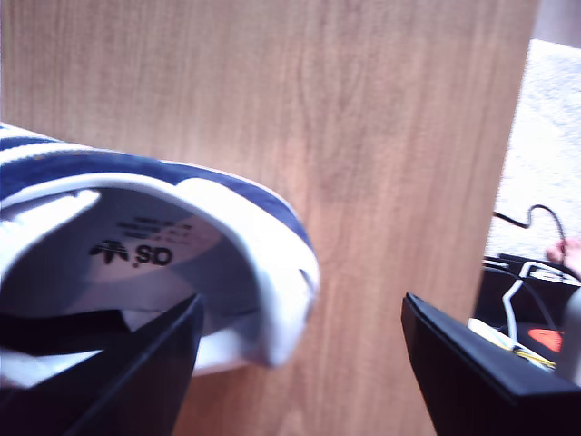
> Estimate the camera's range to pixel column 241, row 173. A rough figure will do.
22 centimeters
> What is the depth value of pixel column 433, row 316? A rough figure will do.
11 centimeters
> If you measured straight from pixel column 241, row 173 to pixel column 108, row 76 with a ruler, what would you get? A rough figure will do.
8 centimeters
